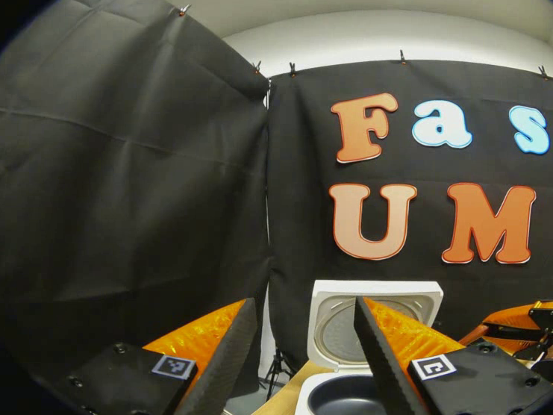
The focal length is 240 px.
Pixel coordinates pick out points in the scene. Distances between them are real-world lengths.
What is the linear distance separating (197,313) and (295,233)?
1.919ft

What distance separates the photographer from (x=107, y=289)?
0.41 meters

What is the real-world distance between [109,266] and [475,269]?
1.12 meters

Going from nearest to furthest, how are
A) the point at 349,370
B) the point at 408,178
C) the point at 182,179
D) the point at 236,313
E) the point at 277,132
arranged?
the point at 236,313 → the point at 349,370 → the point at 182,179 → the point at 408,178 → the point at 277,132

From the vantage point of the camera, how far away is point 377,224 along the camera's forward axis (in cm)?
88.1

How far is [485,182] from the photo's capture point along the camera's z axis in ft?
2.04

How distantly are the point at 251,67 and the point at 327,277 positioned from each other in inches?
46.63

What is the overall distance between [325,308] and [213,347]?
0.36 m

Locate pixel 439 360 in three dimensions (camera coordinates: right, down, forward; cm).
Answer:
(6.0, 6.8, 5.8)

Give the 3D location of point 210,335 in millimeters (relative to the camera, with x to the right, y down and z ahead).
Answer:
(-36, 74, 103)

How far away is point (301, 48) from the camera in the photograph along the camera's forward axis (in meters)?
1.19

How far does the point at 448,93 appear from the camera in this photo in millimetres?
703

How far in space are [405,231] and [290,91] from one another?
0.94 m

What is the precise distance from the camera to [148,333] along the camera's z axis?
1.646 feet

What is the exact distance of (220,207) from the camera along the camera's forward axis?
0.82 meters

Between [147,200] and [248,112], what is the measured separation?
696 mm

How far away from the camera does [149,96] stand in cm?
51.0

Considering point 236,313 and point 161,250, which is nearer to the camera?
point 236,313

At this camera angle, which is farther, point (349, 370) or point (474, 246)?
point (474, 246)

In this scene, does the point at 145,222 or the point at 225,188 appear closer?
the point at 145,222

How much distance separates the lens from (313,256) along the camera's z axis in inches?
41.18

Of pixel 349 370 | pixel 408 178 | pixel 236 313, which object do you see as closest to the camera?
pixel 236 313

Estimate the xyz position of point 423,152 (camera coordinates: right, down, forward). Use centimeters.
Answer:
(56.6, -24.4, 77.7)
